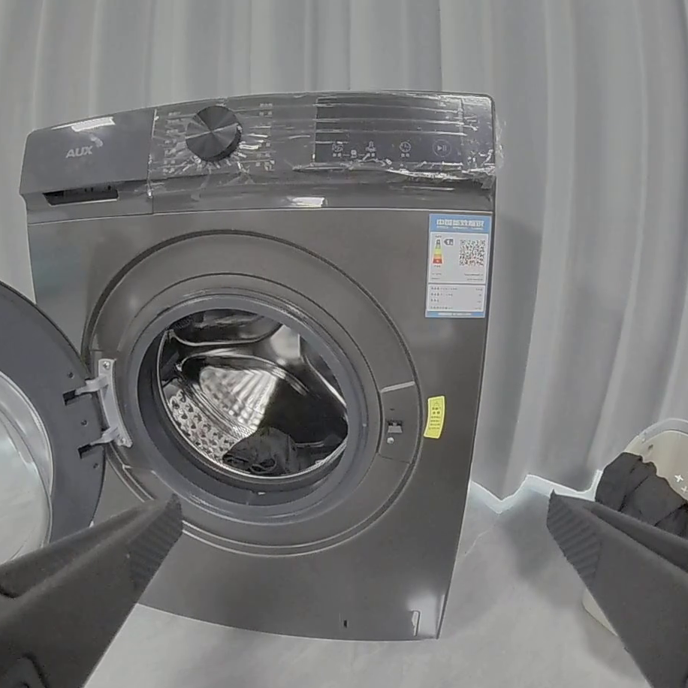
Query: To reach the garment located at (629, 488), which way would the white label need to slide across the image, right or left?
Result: Right.
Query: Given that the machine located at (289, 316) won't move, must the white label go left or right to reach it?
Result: Left.
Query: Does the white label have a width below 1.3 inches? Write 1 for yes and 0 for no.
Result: 0
